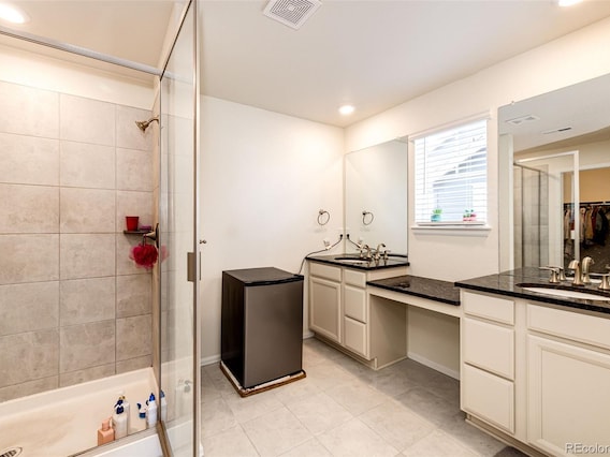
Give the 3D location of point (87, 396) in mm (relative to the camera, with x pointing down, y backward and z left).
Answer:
(1245, -1936, 1617)

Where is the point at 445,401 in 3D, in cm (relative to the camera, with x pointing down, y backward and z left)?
(126, -205, -101)

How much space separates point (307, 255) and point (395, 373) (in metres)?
1.42

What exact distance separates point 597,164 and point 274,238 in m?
2.45

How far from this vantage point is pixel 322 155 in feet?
10.8

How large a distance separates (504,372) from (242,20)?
8.33ft

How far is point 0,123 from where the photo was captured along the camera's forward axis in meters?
1.71

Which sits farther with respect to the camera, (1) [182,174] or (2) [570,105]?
(2) [570,105]

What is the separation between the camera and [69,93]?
6.35 feet

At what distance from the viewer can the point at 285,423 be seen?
1765mm

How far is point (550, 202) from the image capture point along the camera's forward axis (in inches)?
76.3

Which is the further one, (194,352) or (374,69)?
(374,69)

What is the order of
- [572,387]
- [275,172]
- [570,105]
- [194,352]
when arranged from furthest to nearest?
[275,172] → [570,105] → [572,387] → [194,352]

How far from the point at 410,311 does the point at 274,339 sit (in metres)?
1.39

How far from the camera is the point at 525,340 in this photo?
151cm

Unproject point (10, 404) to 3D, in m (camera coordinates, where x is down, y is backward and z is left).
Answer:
(1.18, -1.72, 1.98)

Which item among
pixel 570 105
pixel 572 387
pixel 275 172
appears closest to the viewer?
pixel 572 387

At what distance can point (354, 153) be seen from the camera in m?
3.33

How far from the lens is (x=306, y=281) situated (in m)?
3.17

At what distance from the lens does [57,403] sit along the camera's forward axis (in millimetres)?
1840

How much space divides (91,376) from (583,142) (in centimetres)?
375

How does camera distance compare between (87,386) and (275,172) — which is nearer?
(87,386)

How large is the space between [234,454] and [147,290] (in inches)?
55.6
